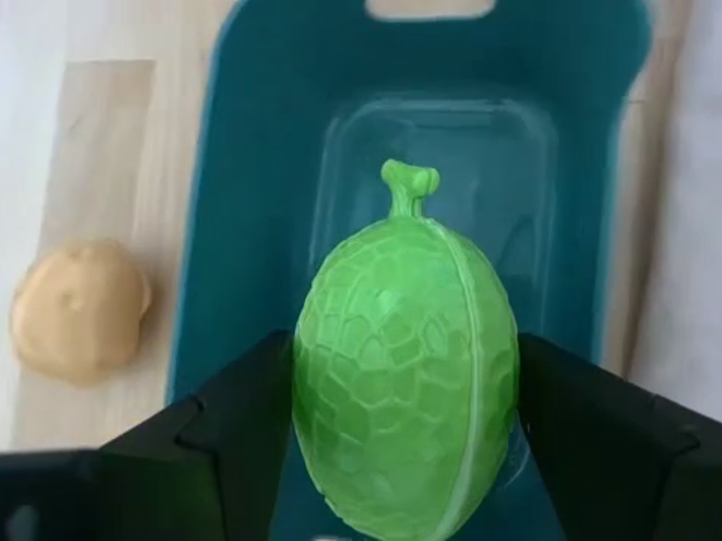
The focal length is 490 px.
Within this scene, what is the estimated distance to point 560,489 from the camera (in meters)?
0.085

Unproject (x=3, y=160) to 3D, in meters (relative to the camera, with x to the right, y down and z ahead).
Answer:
(-0.162, -0.050, 0.222)

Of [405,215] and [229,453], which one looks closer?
[229,453]

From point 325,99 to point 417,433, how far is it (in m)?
0.120

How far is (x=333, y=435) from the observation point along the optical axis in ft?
0.293

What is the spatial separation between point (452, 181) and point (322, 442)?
100 millimetres

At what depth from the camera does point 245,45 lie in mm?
128

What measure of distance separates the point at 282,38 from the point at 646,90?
0.113m

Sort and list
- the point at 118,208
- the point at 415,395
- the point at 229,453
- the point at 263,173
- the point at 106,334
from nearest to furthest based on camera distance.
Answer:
the point at 229,453
the point at 415,395
the point at 263,173
the point at 106,334
the point at 118,208

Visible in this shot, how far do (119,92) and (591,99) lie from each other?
184 millimetres

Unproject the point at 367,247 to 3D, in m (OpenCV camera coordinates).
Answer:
(0.001, -0.005, 0.098)

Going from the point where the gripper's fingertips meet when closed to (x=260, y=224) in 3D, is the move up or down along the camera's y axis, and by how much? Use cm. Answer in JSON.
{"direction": "up", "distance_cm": 3.4}

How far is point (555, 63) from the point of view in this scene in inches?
5.29

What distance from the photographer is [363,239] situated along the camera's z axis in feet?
0.331

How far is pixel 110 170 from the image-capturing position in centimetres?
20.5

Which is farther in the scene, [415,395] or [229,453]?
[415,395]

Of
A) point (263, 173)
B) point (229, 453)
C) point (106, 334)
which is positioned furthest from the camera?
point (106, 334)

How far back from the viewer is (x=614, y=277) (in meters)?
0.149

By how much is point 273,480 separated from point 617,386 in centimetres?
5.9

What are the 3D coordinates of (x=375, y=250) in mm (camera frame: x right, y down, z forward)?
(3, -4, 97)

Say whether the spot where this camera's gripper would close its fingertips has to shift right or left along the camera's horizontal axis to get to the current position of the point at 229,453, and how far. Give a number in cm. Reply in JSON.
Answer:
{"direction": "left", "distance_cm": 2.9}

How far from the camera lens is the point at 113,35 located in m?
0.211

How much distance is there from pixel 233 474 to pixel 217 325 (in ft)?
0.241

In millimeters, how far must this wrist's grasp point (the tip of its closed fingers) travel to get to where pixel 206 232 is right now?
63

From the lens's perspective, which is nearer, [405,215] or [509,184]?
[405,215]

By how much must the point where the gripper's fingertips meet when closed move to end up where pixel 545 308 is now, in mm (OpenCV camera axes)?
(45, -8, 40)

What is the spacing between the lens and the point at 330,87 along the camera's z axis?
162 mm
